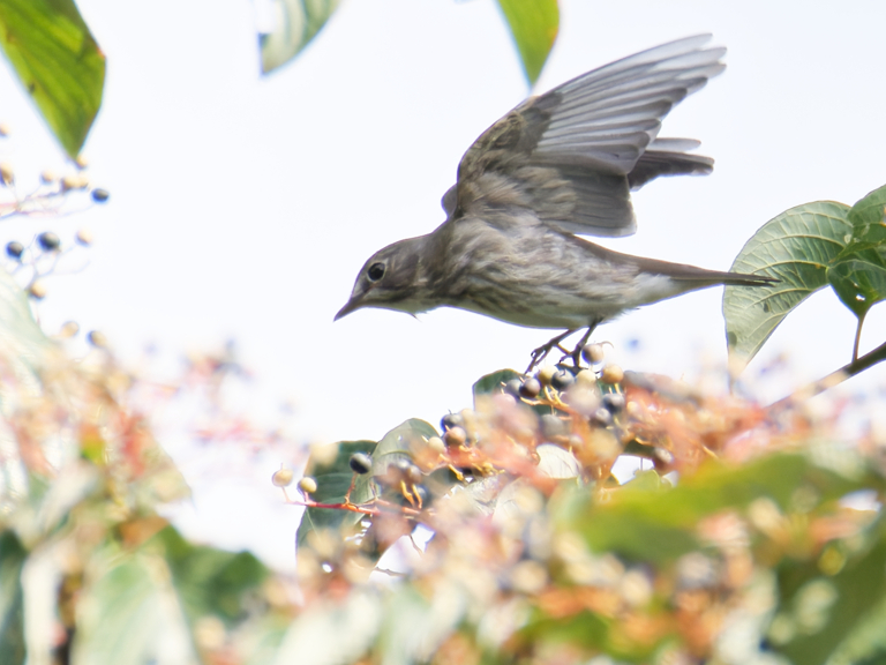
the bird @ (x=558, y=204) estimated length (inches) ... 5.7
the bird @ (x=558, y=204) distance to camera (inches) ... 20.9
